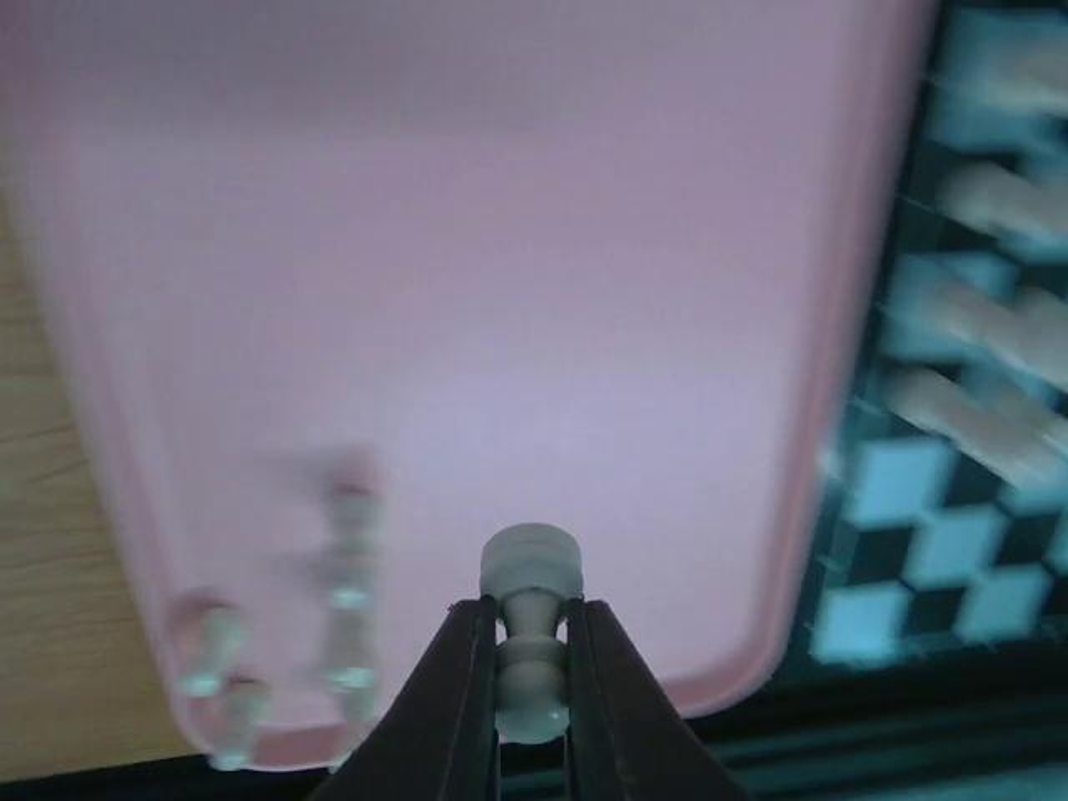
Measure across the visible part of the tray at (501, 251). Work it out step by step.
Real size ~ 23.2 cm
Edges: (72, 384), (841, 384)
Apparent size = 841 - 72 = 769 px
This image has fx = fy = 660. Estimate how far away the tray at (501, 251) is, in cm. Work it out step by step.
Depth = focal length * real size / apparent size = 660 * 23.2 / 769 = 19.9 cm
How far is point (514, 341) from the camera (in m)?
0.197
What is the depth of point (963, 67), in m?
0.172
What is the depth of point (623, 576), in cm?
24.1
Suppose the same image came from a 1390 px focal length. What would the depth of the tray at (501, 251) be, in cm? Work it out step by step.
Depth = focal length * real size / apparent size = 1390 * 23.2 / 769 = 41.9 cm
